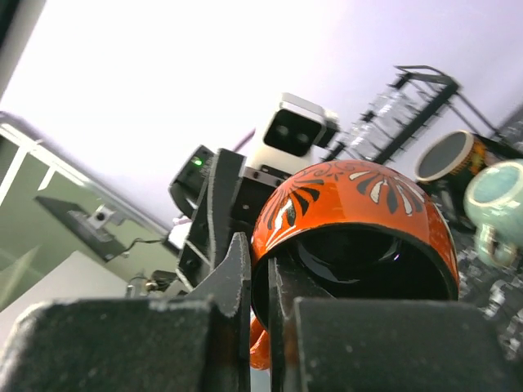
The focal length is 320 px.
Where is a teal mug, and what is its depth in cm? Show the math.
Position in the image: (493, 200)
Endpoints: (493, 165), (493, 265)
Apparent span = 265 - 165 = 100 px
Real span ≈ 13.3 cm
Distance from the camera = focal length · real span / apparent span = 320 · 13.3 / 100 = 42.6 cm
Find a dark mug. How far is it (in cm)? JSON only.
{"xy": [454, 159], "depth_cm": 47.2}
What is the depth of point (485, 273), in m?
0.47
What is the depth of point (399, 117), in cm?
44.6
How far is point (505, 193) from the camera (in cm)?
38.8
